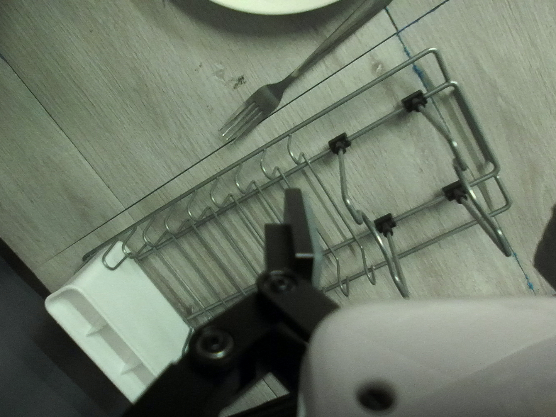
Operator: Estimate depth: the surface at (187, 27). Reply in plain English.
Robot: The surface at (187, 27) has a depth from the camera of 35.4 centimeters.
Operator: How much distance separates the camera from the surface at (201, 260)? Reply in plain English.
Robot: The camera is separated from the surface at (201, 260) by 44.8 centimeters.
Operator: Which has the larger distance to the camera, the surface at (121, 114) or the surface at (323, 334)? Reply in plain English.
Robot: In terms of distance to the camera, between the surface at (121, 114) and the surface at (323, 334) the larger belongs to the surface at (121, 114).
